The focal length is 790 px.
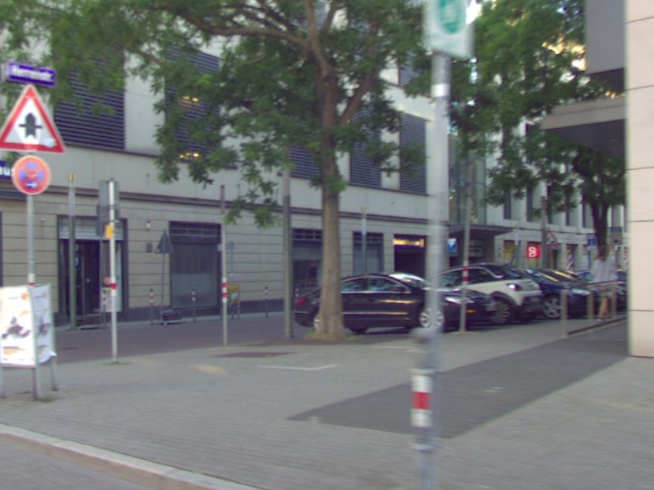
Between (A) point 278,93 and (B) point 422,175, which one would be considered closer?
(A) point 278,93

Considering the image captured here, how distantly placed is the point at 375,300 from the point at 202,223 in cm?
1334

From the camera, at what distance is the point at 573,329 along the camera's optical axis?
1249 centimetres

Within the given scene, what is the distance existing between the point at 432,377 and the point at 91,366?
167 inches

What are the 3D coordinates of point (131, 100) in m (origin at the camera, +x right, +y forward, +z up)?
(-6.75, 26.52, 4.86)

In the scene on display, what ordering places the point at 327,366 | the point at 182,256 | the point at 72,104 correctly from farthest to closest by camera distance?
1. the point at 182,256
2. the point at 72,104
3. the point at 327,366

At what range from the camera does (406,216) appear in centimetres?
4296

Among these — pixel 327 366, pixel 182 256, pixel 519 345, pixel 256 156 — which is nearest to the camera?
pixel 327 366

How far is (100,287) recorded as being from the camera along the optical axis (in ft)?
84.7

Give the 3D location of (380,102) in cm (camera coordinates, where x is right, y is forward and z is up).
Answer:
(107, 1702, 291)

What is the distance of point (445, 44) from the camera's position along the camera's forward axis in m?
4.87

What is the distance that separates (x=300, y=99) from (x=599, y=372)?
9.70 m

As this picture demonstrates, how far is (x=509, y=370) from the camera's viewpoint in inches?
328

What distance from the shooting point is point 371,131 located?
1564 centimetres

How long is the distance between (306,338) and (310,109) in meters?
6.75

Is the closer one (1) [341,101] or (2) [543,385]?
(2) [543,385]

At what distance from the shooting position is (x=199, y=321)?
23102 mm

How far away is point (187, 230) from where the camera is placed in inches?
1134

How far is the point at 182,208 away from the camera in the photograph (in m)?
28.3

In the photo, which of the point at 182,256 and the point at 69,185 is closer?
the point at 69,185

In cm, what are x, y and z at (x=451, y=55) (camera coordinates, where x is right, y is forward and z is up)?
(71, 485, 109)

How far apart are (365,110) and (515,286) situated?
522 cm

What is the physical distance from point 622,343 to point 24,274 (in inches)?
688
